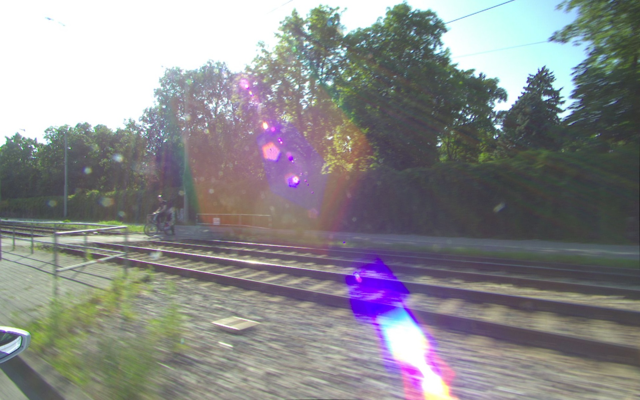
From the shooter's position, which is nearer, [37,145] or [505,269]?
[505,269]

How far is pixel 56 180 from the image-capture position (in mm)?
47675

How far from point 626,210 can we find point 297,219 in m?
14.3

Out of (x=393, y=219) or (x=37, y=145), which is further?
(x=37, y=145)

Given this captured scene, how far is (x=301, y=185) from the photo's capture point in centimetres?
1900

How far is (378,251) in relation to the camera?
1044 cm

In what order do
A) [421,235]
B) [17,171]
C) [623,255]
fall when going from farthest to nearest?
[17,171] → [421,235] → [623,255]

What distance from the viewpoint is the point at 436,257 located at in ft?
30.8

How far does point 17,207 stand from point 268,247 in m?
63.0

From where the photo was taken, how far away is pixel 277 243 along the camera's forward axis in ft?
42.6

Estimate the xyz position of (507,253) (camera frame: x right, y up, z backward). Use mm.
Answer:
(5060, -1227, -8833)

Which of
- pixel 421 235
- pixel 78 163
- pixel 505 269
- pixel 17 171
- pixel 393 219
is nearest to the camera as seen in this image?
pixel 505 269

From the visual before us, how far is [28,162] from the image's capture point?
63.9 meters

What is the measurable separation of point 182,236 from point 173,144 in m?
26.8

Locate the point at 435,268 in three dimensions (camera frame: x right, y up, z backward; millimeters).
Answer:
(2958, -1552, -8437)

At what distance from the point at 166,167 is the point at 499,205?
25.6 metres

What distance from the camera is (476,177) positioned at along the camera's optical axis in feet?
44.7

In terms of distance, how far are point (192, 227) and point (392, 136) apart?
1455 cm

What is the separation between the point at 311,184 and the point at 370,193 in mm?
3736

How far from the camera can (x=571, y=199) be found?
462 inches

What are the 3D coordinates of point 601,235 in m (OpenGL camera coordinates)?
(9.90, -1.00, -11.53)

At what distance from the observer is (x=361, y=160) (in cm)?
2295

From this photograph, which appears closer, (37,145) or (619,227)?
(619,227)
